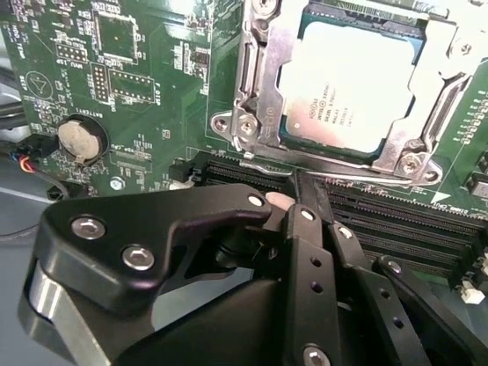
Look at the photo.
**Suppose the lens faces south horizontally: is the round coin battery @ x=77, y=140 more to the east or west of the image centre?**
East

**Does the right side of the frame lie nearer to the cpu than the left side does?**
Yes

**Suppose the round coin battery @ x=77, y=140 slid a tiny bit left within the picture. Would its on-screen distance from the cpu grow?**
Yes

